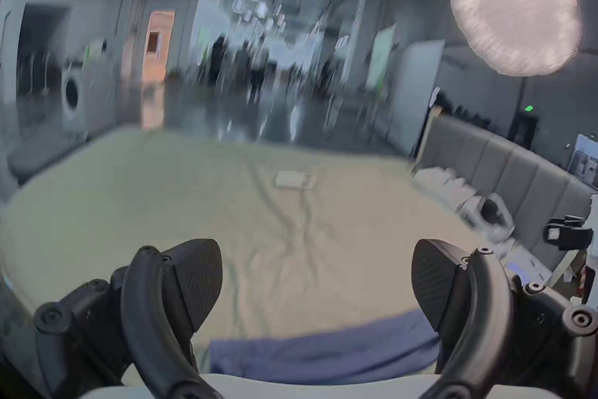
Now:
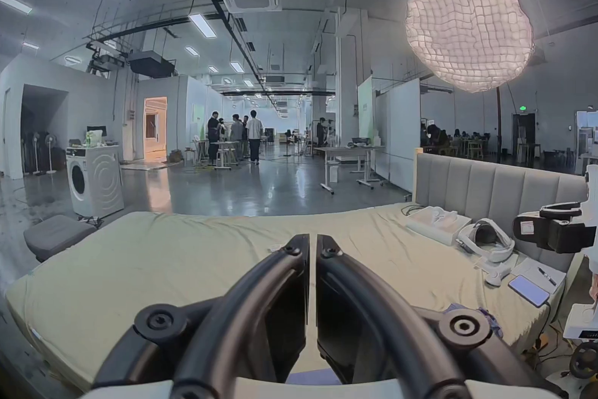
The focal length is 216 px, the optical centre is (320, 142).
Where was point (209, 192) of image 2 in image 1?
[203, 116]
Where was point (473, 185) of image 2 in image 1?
[486, 159]
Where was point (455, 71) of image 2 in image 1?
[491, 46]
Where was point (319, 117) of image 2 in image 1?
[327, 57]
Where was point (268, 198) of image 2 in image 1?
[264, 128]
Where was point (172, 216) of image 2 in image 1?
[164, 136]
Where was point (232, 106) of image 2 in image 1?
[240, 32]
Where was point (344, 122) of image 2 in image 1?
[353, 69]
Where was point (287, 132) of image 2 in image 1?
[291, 67]
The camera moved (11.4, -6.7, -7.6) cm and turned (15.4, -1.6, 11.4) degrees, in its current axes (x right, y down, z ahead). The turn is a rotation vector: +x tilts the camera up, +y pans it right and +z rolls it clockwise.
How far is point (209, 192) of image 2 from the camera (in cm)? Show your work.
In image 1: (203, 116)
Lens distortion: too large to triangulate
Estimated depth ≈ 329.0 cm
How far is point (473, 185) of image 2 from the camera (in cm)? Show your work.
In image 1: (486, 159)
Lens distortion: too large to triangulate
Estimated depth ≈ 88.2 cm
